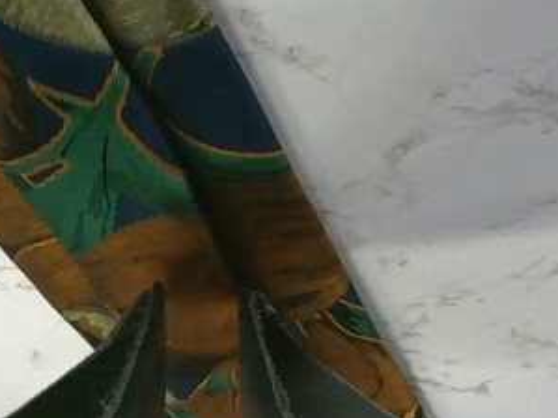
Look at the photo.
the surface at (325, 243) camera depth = 15.5 centimeters
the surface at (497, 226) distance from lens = 15.4 centimeters
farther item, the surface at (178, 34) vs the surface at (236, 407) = the surface at (236, 407)
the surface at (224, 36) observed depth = 12.0 centimeters
